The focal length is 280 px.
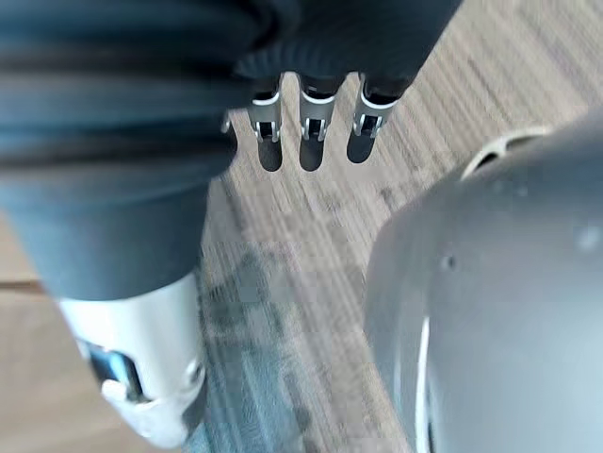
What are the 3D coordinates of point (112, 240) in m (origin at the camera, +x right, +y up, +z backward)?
(-0.043, -0.001, -0.067)

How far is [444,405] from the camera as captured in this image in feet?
0.408

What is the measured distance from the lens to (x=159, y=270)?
0.079m

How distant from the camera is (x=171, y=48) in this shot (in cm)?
5.0

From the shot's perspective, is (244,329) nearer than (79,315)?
No

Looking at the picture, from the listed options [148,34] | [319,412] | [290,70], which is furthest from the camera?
[319,412]

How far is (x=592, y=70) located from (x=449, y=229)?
0.690 metres

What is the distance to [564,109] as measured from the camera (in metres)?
0.515

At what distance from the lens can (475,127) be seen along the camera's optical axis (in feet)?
1.807

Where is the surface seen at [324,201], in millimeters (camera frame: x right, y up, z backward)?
(65, 76, -600)

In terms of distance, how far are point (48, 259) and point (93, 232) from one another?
0.045 ft

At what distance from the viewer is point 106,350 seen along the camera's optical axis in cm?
8.8

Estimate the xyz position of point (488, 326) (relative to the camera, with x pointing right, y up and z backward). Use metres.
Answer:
(0.075, -0.034, -0.109)

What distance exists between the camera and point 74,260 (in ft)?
0.220

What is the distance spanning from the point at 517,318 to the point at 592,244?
1.28 inches

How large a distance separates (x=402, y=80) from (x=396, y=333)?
0.433 feet

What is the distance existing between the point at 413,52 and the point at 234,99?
0.160 feet

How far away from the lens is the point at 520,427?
0.094 meters

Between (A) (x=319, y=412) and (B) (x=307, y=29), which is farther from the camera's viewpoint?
(A) (x=319, y=412)

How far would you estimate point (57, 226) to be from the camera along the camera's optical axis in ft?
0.197

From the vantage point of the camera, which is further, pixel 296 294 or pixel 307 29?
pixel 296 294

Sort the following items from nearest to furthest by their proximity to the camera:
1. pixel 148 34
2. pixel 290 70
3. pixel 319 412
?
pixel 148 34 < pixel 290 70 < pixel 319 412

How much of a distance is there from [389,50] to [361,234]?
1.679ft
